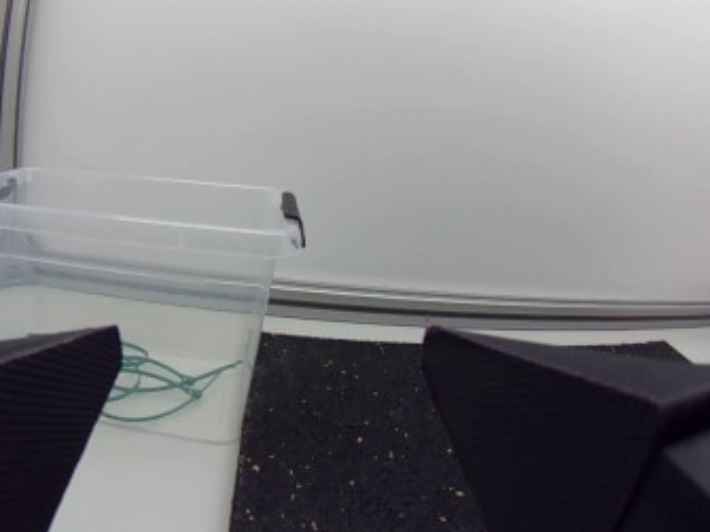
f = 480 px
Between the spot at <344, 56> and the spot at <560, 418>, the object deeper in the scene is the spot at <344, 56>.
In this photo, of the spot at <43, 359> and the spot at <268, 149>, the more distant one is the spot at <268, 149>.
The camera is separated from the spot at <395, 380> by 462 mm.
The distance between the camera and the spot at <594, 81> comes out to 631 mm.
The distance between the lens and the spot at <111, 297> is 299 mm.
